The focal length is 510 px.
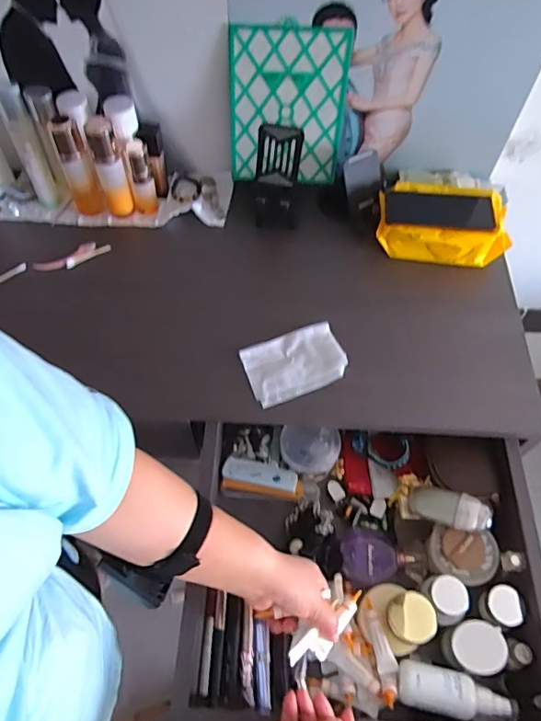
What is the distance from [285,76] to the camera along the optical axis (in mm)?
740

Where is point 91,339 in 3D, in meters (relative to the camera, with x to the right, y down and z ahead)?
(-0.256, -0.030, 0.726)

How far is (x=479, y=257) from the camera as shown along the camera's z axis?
2.621 feet

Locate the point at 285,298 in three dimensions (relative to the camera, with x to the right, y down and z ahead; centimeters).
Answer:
(2.2, -9.4, 77.5)

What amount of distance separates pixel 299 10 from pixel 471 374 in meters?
0.537

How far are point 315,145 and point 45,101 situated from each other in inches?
16.68

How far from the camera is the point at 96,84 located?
0.775m

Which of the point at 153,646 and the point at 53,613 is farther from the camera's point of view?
the point at 153,646

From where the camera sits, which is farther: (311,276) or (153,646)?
(153,646)

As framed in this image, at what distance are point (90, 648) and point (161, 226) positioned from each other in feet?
2.086

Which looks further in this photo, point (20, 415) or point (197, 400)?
point (197, 400)

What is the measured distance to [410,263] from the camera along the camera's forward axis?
83.1cm

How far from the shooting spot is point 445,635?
618 mm

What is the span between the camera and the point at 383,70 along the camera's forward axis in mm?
744

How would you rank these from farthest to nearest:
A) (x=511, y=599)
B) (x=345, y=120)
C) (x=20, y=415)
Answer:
1. (x=345, y=120)
2. (x=511, y=599)
3. (x=20, y=415)

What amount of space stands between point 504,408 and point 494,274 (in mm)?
242

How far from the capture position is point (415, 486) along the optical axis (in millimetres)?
694

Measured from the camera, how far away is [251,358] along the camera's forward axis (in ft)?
2.360

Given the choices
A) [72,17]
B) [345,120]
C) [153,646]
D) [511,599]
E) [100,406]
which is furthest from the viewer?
[153,646]

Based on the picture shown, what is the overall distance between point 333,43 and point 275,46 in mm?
80

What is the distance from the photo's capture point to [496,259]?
810 mm

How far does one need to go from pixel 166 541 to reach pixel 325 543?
295 millimetres

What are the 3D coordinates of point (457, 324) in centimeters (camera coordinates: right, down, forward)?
(27.4, -5.3, 76.2)
